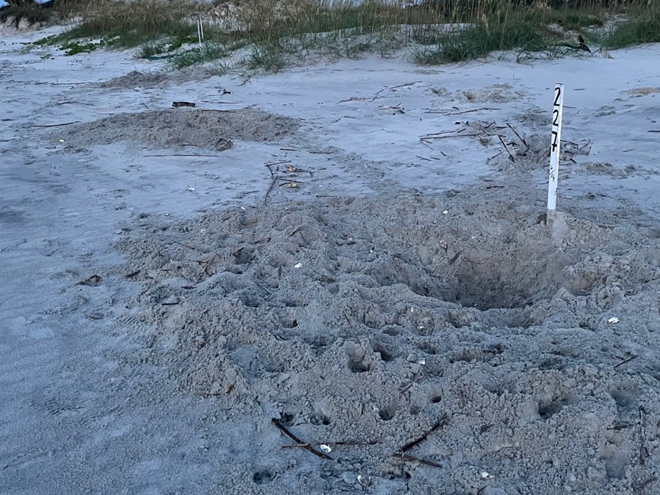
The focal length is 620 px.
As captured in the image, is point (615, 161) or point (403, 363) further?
point (615, 161)

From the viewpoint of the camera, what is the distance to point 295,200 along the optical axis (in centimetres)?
386

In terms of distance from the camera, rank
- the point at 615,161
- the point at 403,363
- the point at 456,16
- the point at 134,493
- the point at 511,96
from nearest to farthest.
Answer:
the point at 134,493
the point at 403,363
the point at 615,161
the point at 511,96
the point at 456,16

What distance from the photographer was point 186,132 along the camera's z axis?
215 inches

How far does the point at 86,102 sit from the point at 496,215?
6.12 metres

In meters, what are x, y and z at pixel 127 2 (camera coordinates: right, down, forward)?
(-5.40, -6.53, 16.04)

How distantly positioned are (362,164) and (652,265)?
2.35 m

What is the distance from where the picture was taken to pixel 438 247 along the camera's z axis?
123 inches

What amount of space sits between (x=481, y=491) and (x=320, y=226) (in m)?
1.78

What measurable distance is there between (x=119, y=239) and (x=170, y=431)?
1.66 metres

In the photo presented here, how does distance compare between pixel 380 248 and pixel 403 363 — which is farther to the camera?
pixel 380 248

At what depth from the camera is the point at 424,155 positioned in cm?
477

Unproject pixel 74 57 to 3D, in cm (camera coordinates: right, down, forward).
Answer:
(-577, -428, 1361)

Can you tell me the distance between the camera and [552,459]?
1.73 metres

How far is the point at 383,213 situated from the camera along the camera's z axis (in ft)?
11.4

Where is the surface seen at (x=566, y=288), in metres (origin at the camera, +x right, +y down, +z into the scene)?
(1.01, 0.17, 2.68)

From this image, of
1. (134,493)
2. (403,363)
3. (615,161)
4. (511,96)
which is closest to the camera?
(134,493)

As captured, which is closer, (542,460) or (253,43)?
(542,460)

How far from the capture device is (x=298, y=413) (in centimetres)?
193

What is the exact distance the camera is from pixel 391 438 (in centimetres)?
182

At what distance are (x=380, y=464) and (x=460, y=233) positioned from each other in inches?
66.9

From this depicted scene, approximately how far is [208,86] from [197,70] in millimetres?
1163

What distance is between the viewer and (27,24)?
939 inches
